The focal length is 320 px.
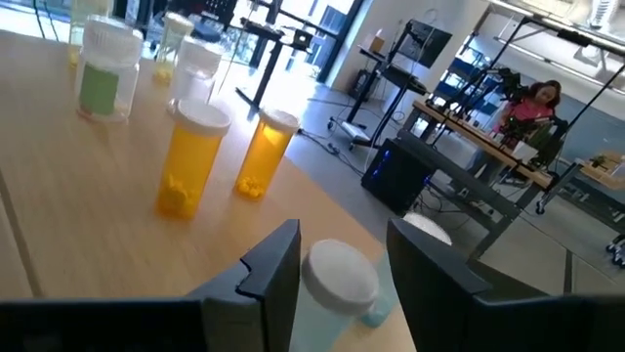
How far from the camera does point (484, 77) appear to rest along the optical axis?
10.778 feet

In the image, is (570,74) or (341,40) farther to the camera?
(341,40)

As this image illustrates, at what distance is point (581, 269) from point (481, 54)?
3067mm

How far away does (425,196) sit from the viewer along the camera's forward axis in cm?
299.6

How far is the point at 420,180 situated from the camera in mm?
2563

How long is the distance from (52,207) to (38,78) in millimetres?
140

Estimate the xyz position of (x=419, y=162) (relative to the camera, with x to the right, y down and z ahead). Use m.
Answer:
(0.810, -0.102, 2.543)

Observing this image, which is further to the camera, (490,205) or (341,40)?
(341,40)

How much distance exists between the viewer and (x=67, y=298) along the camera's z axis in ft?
0.385

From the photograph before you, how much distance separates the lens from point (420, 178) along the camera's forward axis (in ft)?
8.400

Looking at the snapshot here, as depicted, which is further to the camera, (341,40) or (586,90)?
(341,40)

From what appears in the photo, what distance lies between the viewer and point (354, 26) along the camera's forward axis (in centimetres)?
472.9

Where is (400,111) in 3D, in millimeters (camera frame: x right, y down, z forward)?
(950, -733, 3655)

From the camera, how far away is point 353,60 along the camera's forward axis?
5001 mm

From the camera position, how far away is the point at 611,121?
4.056m

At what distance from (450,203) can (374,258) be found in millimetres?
3038

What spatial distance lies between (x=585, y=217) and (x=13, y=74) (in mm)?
6277
